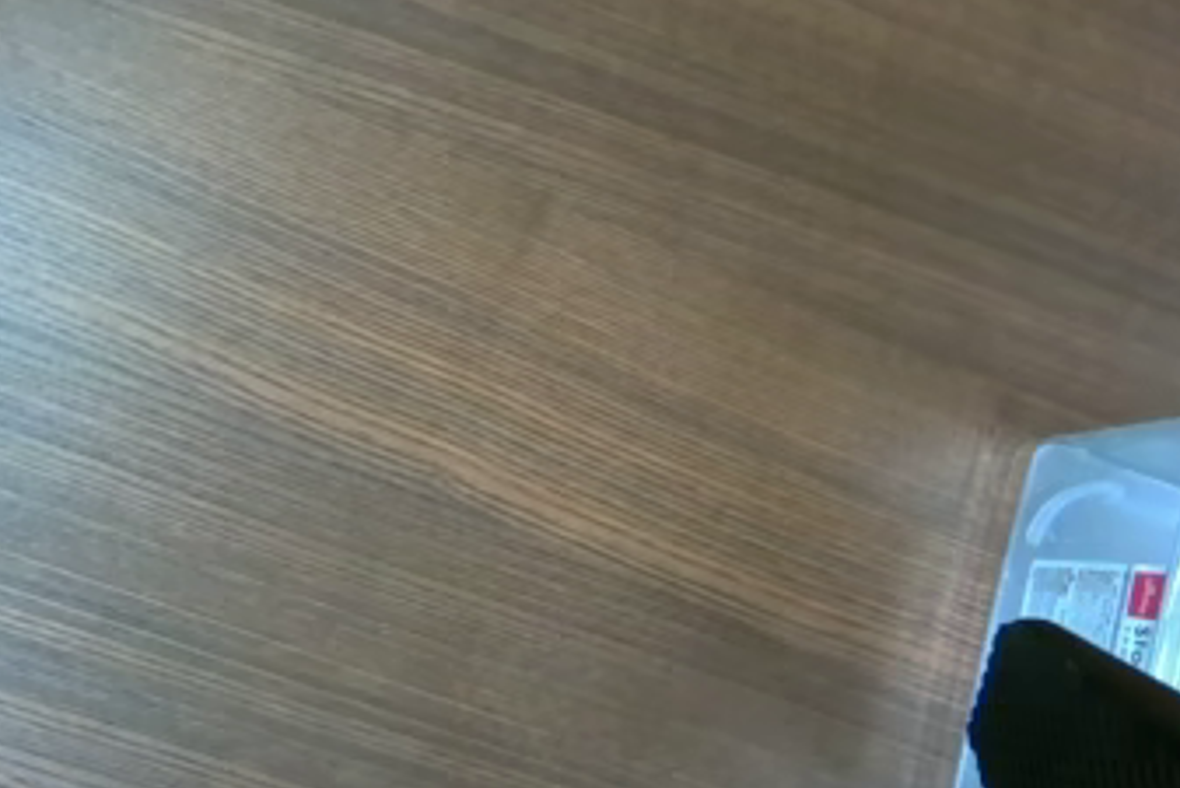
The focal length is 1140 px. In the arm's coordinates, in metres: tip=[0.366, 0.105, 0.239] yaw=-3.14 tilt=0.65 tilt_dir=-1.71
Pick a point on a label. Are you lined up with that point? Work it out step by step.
Label: pixel (1097, 597)
Spot straight below the gripper: (354, 542)
Offset right in the image ~ 0.204 m
Offset up in the image ~ -0.012 m
Image right, in the arm's axes = (cos(yaw), sin(yaw)) = (cos(-3.14), sin(-3.14)) = (-1.000, -0.002)
Image up, in the arm's axes = (-sin(yaw), cos(yaw)) = (0.002, -1.000)
Move = offset right * image right + offset up * image up = 0.204 * (-1.000, -0.002) + (-0.012) * (0.002, -1.000) = (-0.204, 0.012) m
Goal = tip + move = (0.366, 0.105) + (-0.204, 0.012) = (0.162, 0.117) m
Length of the move = sqrt((-0.204)**2 + 0.012**2) = 0.204 m
Lined up (within 0.02 m)? 0.204 >= 0.02, so no
